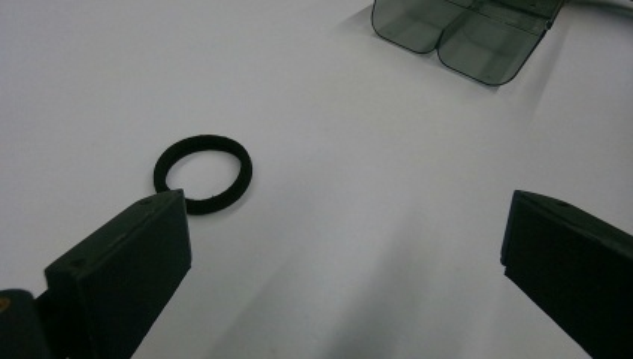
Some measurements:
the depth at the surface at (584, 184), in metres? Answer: Maybe 0.194 m.
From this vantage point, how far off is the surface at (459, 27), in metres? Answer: About 0.255 m.
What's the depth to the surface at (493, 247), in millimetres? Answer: The depth is 159 mm.
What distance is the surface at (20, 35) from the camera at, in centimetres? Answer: I'd say 21.9 cm.
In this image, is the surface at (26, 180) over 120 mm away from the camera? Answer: yes
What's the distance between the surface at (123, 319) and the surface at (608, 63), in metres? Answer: Roughly 0.410 m.
